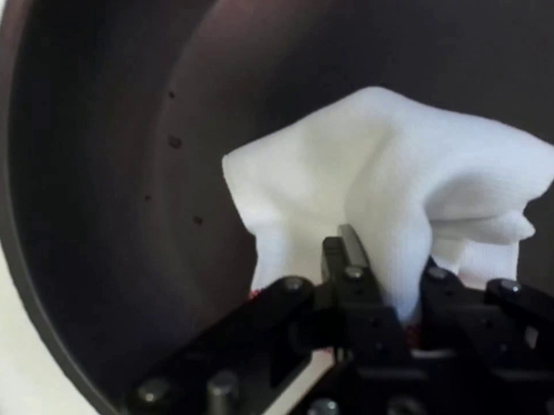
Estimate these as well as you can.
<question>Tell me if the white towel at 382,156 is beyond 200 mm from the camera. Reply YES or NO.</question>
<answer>NO</answer>
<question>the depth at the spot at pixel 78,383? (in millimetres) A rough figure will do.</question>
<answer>167 mm.</answer>
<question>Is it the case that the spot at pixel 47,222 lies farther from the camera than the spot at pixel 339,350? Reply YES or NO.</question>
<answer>YES</answer>
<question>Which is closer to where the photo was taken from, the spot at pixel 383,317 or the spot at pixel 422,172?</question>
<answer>It's the spot at pixel 383,317.</answer>
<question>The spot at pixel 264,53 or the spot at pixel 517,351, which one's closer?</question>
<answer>It's the spot at pixel 517,351.</answer>
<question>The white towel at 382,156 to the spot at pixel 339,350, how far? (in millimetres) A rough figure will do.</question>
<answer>Roughly 63 mm in a straight line.</answer>
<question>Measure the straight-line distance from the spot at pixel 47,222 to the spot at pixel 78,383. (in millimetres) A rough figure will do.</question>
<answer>roughly 63 mm</answer>
